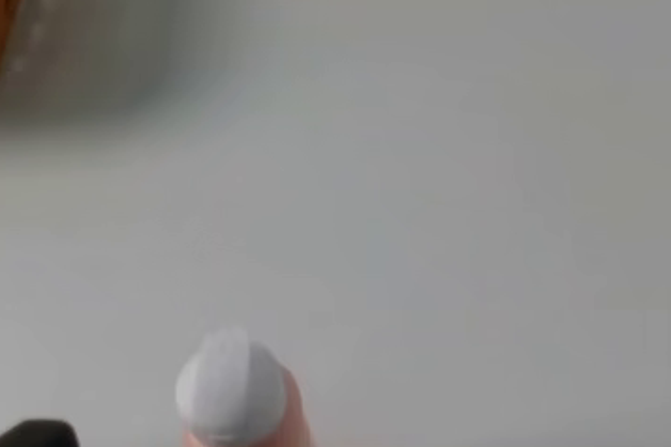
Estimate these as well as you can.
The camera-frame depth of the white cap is 30.2 centimetres.
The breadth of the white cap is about 3.0 centimetres.
